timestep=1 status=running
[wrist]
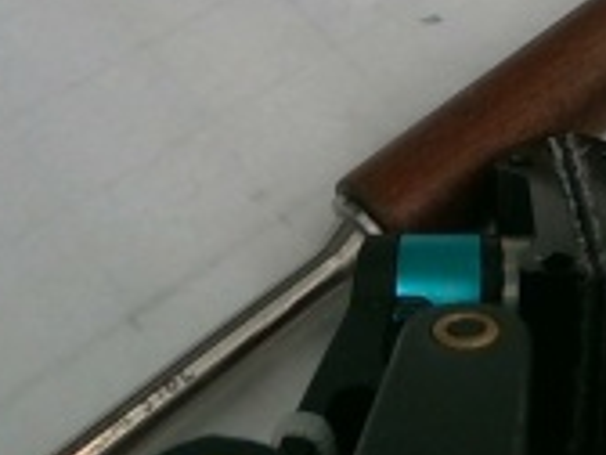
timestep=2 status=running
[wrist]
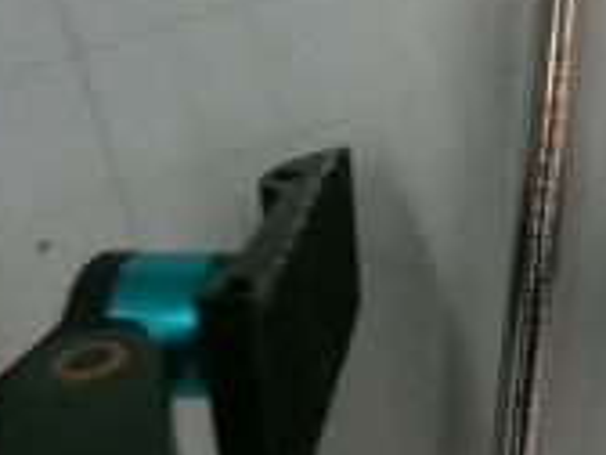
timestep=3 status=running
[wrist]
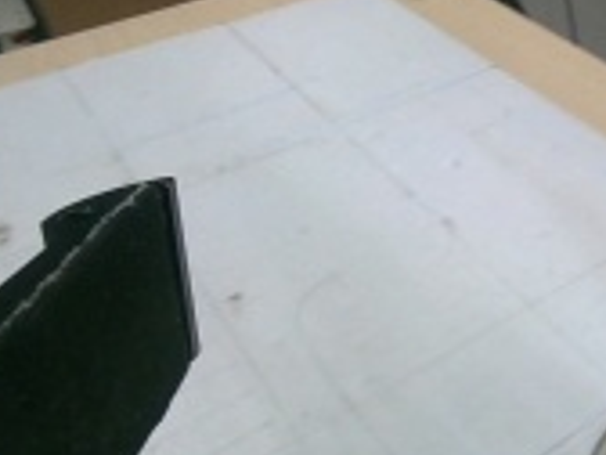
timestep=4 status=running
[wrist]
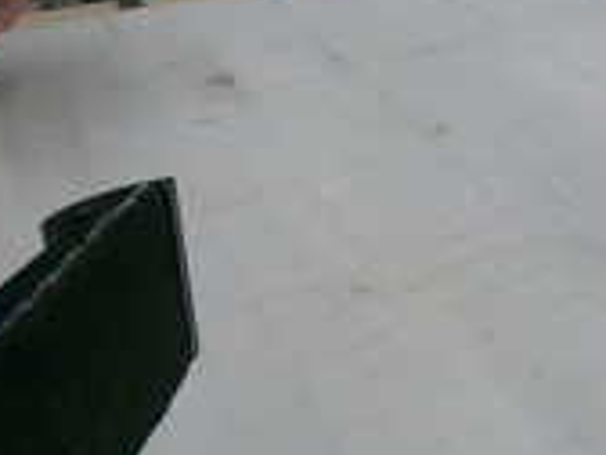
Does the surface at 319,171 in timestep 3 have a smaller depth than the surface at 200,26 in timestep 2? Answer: no
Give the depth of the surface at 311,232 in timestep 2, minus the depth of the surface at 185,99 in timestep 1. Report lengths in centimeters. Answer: -4.7 centimetres
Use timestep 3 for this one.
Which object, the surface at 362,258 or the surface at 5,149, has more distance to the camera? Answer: the surface at 5,149
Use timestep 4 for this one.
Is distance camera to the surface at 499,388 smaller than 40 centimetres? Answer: yes
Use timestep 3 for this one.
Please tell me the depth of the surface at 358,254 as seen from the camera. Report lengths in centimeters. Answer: about 42.3 centimetres
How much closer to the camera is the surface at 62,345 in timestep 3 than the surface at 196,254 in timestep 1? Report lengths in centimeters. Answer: 4.0 centimetres
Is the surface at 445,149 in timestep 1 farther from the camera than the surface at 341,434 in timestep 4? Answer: no
